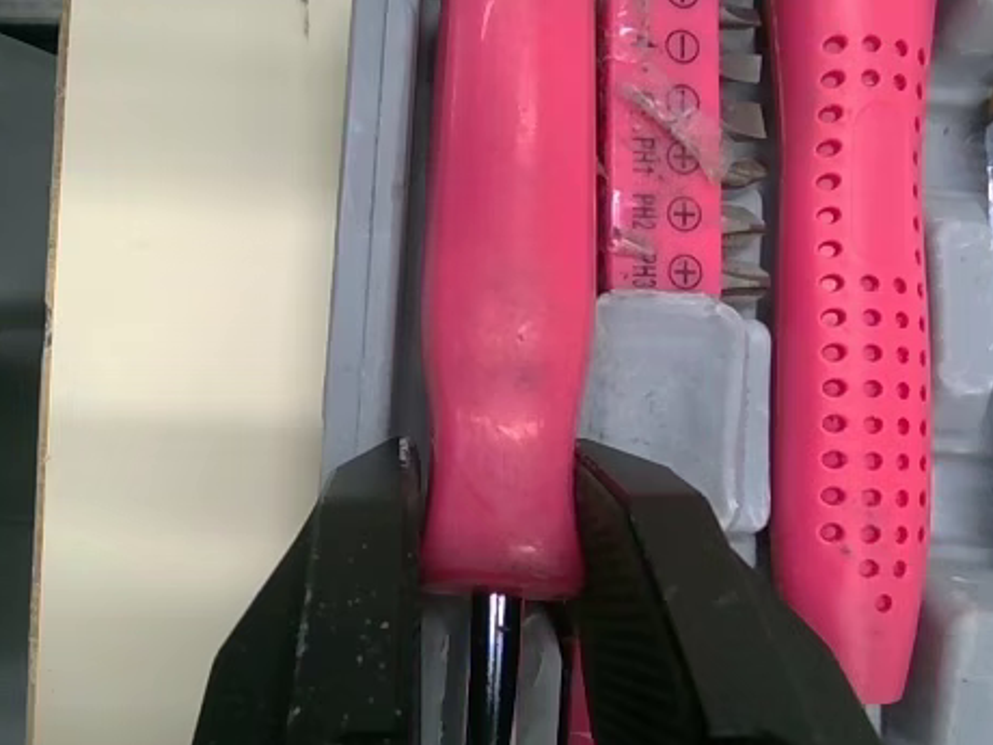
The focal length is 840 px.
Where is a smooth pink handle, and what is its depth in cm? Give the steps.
Location: (514, 182)
Opposite edges: (426, 259), (594, 259)
Size in pixels = 594 - 426 = 168 px
Actual size ≈ 2.0 cm
Depth = focal length × actual size / size in pixels = 840 × 2.0 / 168 = 10.0 cm
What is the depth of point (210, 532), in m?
0.121
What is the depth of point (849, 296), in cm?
10.8
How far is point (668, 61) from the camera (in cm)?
11.1
